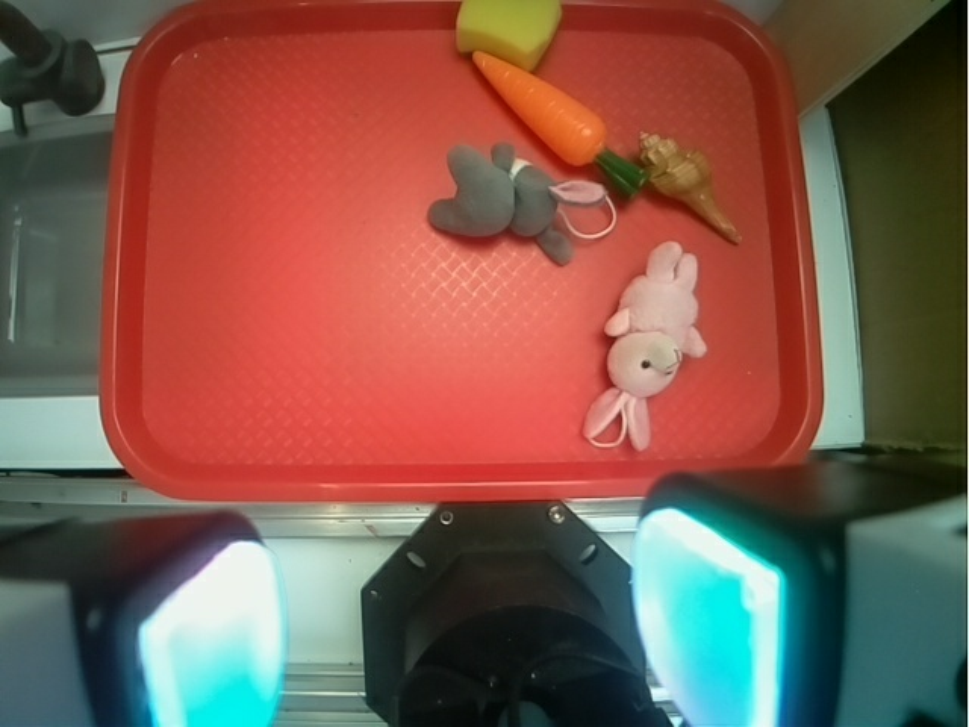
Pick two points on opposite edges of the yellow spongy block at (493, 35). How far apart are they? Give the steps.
Physical span ≈ 5.5 cm
Edge pixels: (456, 35), (553, 35)
Span in pixels = 553 - 456 = 97 px
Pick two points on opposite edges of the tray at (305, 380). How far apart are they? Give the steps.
Physical span ≈ 41.3 cm
Edge pixels: (106, 251), (810, 251)
Span in pixels = 810 - 106 = 704 px
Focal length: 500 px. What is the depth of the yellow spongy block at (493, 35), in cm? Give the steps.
Distance from the camera = focal length · physical span / span in pixels = 500 · 5.5 / 97 = 28.4 cm
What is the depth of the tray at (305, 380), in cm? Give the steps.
Distance from the camera = focal length · physical span / span in pixels = 500 · 41.3 / 704 = 29.3 cm
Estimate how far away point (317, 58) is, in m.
0.295
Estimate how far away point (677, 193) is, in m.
0.273
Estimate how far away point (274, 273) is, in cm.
28.8
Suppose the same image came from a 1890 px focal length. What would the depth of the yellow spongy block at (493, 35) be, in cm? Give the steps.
Distance from the camera = focal length · physical span / span in pixels = 1890 · 5.5 / 97 = 107.2 cm
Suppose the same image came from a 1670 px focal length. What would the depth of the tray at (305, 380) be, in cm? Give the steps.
Distance from the camera = focal length · physical span / span in pixels = 1670 · 41.3 / 704 = 98.0 cm
